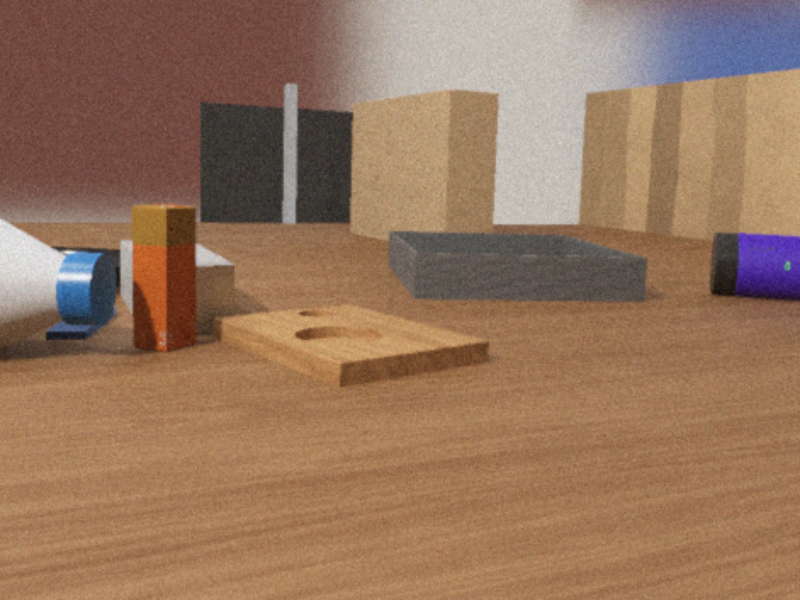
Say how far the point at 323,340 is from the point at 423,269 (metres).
0.164 m
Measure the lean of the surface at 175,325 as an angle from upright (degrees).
0 deg
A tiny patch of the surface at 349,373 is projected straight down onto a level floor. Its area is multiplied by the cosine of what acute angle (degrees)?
90 deg
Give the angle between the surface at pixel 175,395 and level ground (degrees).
0 deg
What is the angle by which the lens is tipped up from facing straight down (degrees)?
81 deg
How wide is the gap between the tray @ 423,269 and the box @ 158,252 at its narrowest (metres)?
0.181 m
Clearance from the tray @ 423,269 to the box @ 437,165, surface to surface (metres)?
0.091 m
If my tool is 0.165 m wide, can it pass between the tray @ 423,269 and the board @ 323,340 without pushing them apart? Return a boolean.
False
